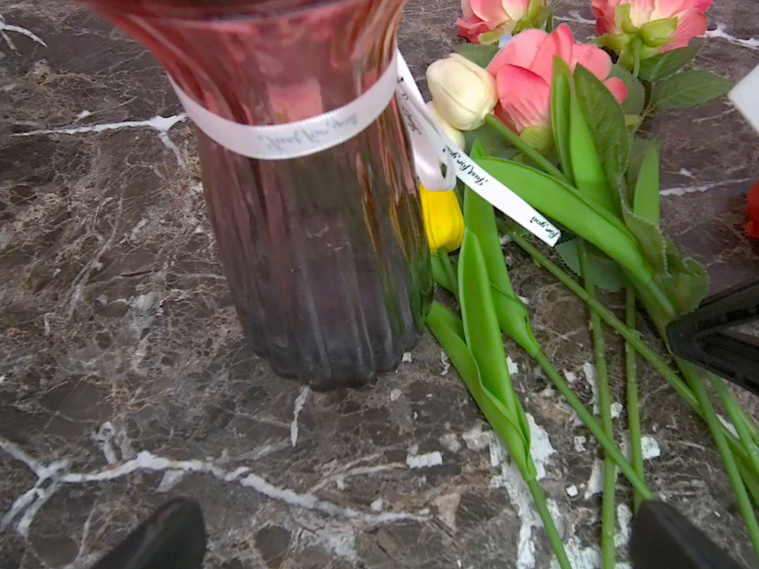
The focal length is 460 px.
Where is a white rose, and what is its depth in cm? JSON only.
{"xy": [463, 90], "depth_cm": 25.7}
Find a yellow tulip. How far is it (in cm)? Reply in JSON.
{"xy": [441, 211], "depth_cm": 26.3}
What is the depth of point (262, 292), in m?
0.170
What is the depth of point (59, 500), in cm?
21.9
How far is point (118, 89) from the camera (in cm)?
34.4
